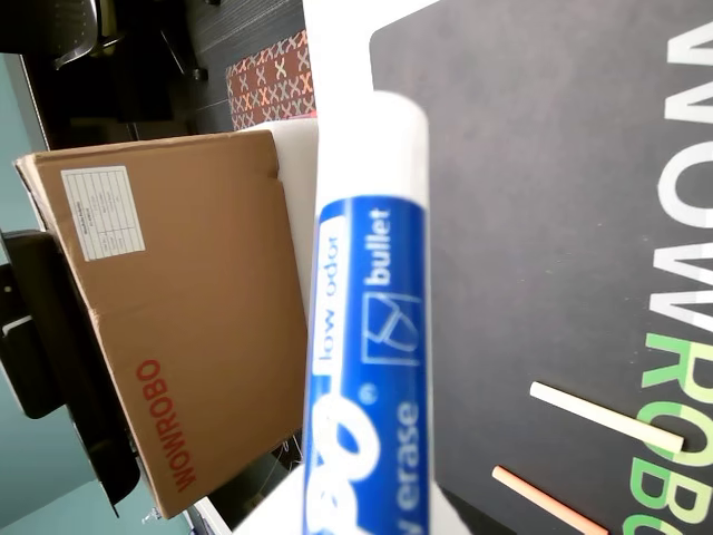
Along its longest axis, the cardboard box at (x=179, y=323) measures 40.6 cm.
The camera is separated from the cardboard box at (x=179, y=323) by 41.1 cm.
